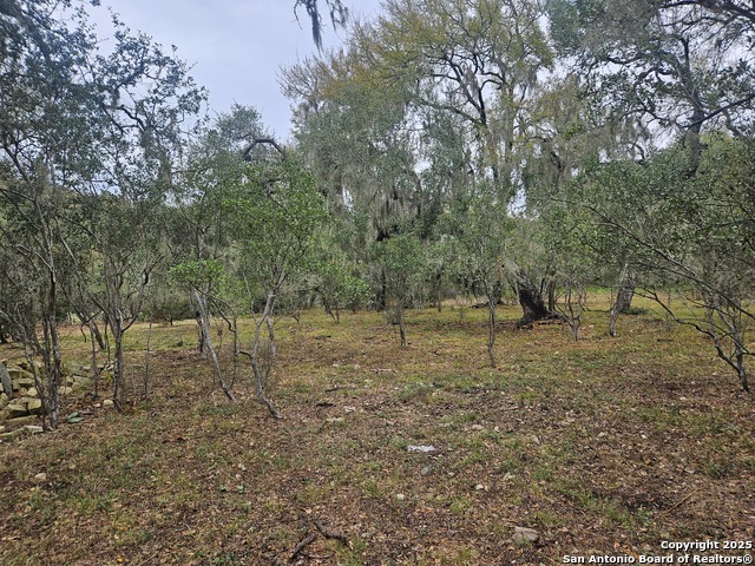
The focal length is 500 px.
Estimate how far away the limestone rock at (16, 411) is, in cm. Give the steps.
Opposite edges: (3, 412), (28, 409)
Actual span ≈ 27.4 cm
Span in the image = √((28 − 3)² + (412 − 409)²) = 25 px
Distance = focal length × actual span ÷ span in the image = 500 × 27.4 ÷ 25 = 548.0 cm
